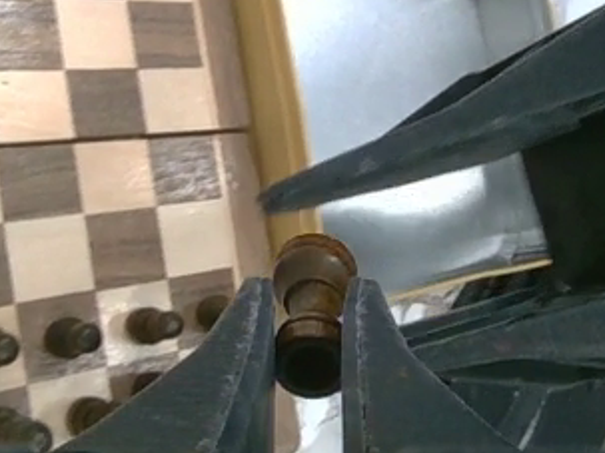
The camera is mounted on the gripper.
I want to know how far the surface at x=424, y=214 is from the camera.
47.0 cm from the camera.
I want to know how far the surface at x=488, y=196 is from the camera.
49.8 cm from the camera.
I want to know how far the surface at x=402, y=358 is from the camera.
10.4 cm from the camera.
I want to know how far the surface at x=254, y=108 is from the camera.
39.0 cm from the camera.
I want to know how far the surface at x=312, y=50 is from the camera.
44.0 cm from the camera.
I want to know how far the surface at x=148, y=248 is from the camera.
35.6 cm from the camera.
